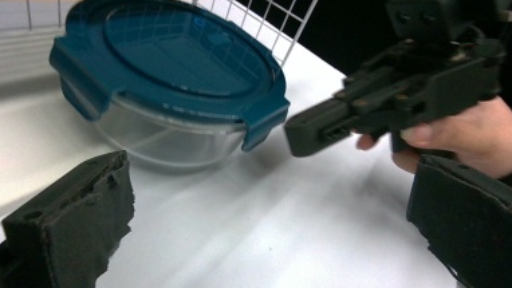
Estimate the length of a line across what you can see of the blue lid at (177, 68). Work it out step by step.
Physical size ≈ 15.8 cm
Edge pixels: (53, 44), (285, 89)
Size in the image = √((285 - 53)² + (89 - 44)²) = 236 px
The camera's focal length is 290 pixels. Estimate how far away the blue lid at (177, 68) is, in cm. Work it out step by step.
Distance from the camera = focal length · physical size / size in the image = 290 · 15.8 / 236 = 19.4 cm
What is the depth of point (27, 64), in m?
0.225
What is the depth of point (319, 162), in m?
0.305
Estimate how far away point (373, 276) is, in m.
0.227
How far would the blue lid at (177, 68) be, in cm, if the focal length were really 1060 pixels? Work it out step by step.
Distance from the camera = focal length · physical size / size in the image = 1060 · 15.8 / 236 = 71.0 cm
